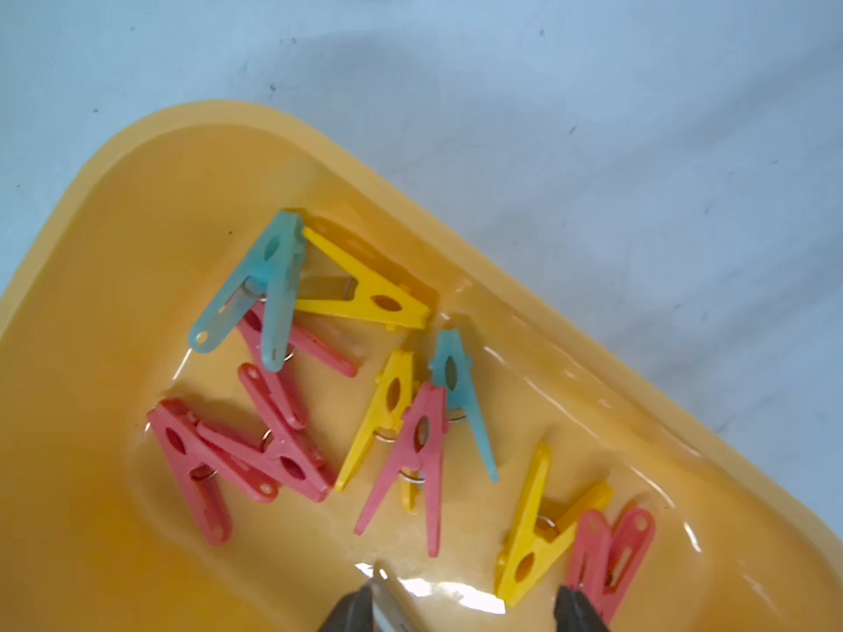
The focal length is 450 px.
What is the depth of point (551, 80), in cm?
16.7
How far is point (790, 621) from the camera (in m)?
0.139
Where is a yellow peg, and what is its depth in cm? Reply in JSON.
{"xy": [536, 543], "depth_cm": 16.4}
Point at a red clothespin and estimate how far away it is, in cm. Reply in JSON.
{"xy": [607, 555], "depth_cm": 16.5}
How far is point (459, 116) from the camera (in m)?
0.169
